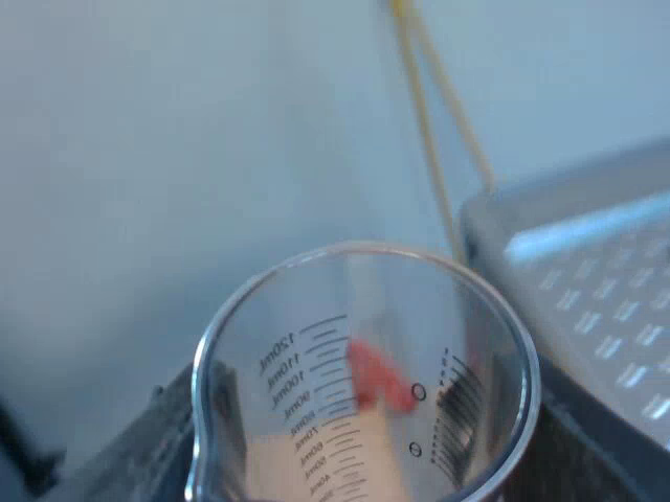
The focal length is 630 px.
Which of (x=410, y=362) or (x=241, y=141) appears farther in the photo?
(x=241, y=141)

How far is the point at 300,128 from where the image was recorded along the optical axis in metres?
0.807

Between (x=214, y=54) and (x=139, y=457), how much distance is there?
0.734 metres

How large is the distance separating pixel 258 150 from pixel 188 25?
0.544 ft

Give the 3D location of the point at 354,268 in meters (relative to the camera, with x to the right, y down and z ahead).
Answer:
(0.002, 0.000, 0.126)

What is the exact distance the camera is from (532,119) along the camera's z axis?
2.743ft

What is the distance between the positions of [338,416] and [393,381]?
0.018 m

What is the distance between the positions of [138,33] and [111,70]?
0.054 metres

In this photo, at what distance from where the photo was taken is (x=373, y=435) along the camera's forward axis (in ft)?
0.513

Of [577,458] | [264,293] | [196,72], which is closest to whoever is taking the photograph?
[577,458]

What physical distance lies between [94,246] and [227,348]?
0.816 meters

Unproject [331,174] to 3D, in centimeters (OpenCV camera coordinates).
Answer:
(-1.6, -12.4, 84.2)

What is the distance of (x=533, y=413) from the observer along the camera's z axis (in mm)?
89

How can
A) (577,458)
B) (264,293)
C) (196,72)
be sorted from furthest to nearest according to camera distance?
(196,72) > (264,293) > (577,458)

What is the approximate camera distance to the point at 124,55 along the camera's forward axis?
2.416ft

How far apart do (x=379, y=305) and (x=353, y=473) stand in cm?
5.6

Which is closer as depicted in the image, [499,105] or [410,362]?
[410,362]

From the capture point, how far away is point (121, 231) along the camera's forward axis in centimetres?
85.5

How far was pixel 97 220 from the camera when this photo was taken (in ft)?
2.763

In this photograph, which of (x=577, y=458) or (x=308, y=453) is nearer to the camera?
(x=577, y=458)

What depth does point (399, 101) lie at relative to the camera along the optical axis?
2.651ft

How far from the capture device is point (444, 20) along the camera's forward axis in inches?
30.13

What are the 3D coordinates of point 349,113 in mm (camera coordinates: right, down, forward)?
(7, -195, 806)
